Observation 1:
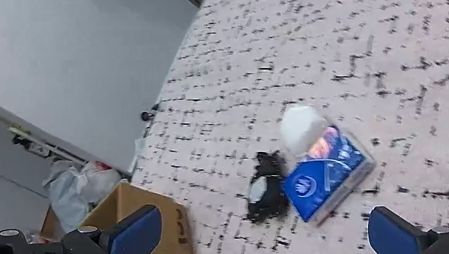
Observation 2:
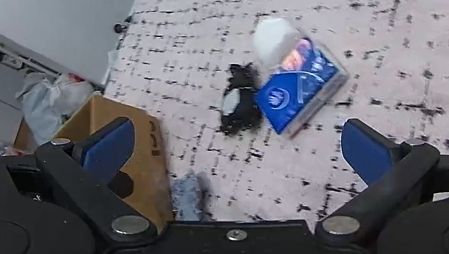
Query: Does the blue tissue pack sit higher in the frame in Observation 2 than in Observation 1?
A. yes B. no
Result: A.
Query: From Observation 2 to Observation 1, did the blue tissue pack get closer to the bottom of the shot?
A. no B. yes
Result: B.
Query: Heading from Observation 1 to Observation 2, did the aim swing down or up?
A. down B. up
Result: A.
